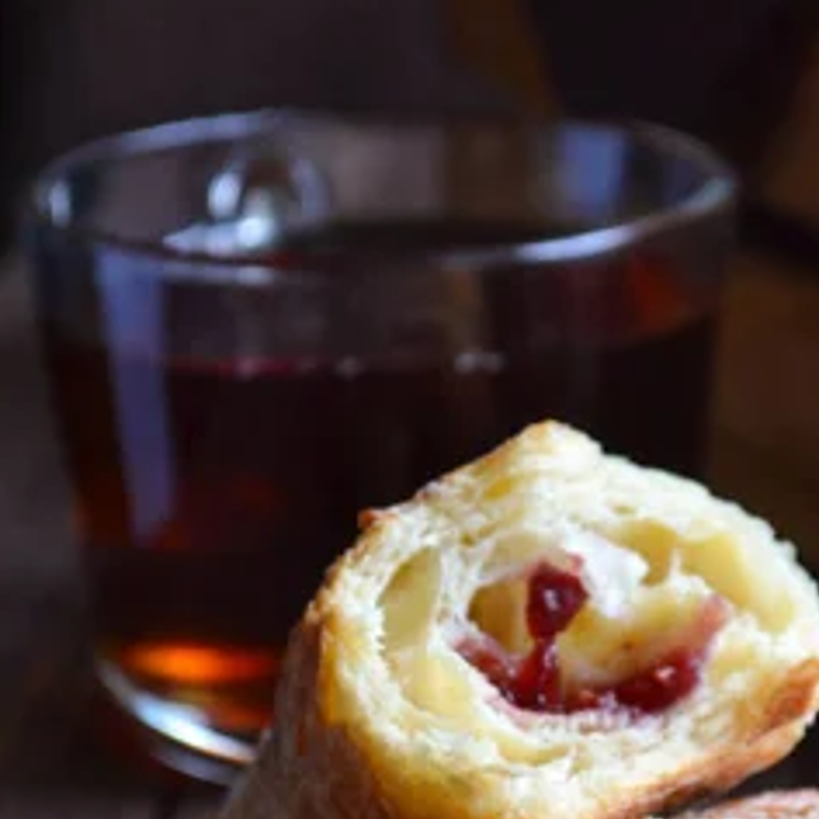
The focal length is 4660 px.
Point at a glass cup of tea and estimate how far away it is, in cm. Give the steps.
Location: (338, 355)
Edge pixels: (81, 508), (699, 147)
Size in the image = √((699 - 81)² + (508 - 147)²) = 716 px
Physical size ≈ 9.6 cm
Distance = focal length · physical size / size in the image = 4660 · 9.6 / 716 = 62.5 cm
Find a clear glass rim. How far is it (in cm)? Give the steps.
Location: (327, 268)
Edge pixels: (22, 206), (737, 185)
Size in the image = √((737 - 22)² + (206 - 185)²) = 715 px
Physical size ≈ 9.9 cm
Distance = focal length · physical size / size in the image = 4660 · 9.9 / 715 = 64.5 cm
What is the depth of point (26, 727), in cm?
65.4
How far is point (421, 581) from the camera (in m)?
0.543
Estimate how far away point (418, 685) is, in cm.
53.4
